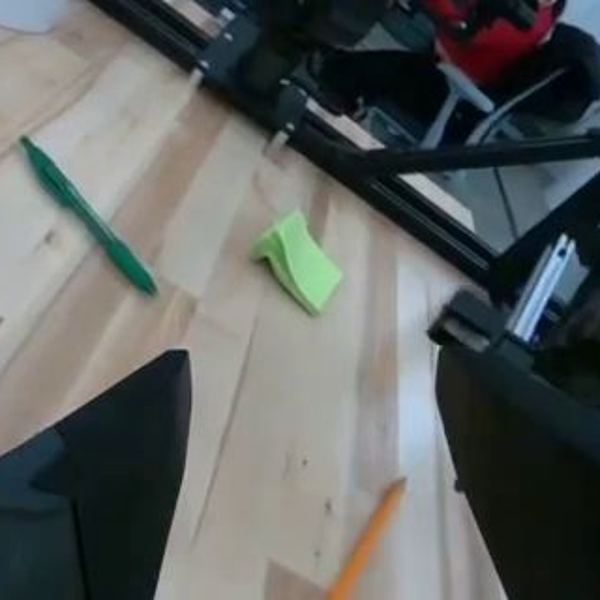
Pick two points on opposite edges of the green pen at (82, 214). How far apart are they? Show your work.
True size ≈ 13.9 cm
Endpoints: (20, 143), (151, 293)
Size in the image = √((151 - 20)² + (293 - 143)²) = 199 px
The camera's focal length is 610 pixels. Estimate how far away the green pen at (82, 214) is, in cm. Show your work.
Distance from the camera = focal length × true size / size in the image = 610 × 13.9 / 199 = 42.6 cm
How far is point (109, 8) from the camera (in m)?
0.62
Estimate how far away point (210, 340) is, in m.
0.40
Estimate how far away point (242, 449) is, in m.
0.35
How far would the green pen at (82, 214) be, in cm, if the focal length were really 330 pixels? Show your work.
Distance from the camera = focal length × true size / size in the image = 330 × 13.9 / 199 = 23.1 cm
